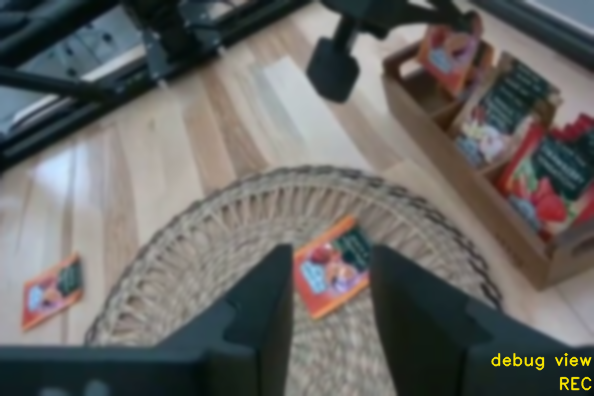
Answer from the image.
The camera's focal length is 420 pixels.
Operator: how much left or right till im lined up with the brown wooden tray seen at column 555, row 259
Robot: Right by 155 millimetres.
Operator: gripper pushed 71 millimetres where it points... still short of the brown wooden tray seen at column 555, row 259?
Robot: Yes.
